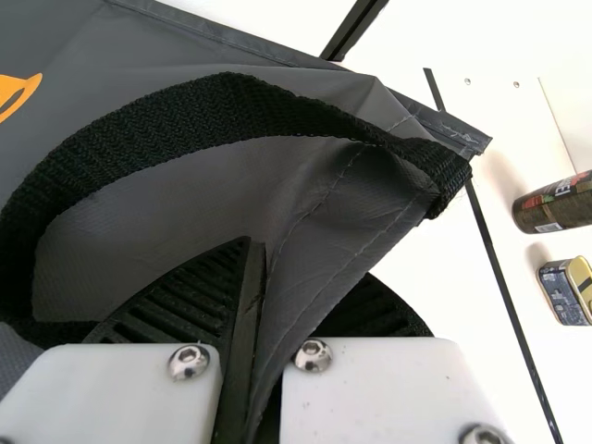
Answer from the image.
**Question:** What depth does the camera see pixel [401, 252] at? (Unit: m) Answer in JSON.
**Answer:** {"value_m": 0.454}

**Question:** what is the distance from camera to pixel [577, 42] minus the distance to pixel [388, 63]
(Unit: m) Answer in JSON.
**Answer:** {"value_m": 0.087}

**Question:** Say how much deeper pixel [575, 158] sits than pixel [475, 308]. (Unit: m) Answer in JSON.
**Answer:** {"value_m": 0.194}

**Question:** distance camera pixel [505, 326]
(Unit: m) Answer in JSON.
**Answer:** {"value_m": 0.492}

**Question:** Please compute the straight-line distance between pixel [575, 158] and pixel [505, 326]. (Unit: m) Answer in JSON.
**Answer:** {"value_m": 0.397}

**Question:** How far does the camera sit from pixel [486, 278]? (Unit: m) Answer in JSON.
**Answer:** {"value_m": 0.501}

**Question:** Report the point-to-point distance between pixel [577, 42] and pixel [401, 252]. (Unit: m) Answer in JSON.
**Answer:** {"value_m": 0.523}

